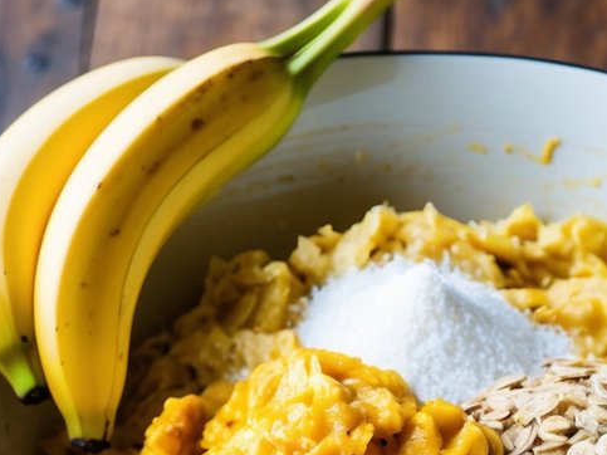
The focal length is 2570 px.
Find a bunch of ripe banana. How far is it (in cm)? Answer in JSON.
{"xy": [128, 190], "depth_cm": 85.0}
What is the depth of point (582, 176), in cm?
93.4
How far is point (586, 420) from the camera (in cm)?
81.6
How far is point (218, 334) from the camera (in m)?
0.895
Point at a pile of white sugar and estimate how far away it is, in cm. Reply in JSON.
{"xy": [429, 326], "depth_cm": 85.2}
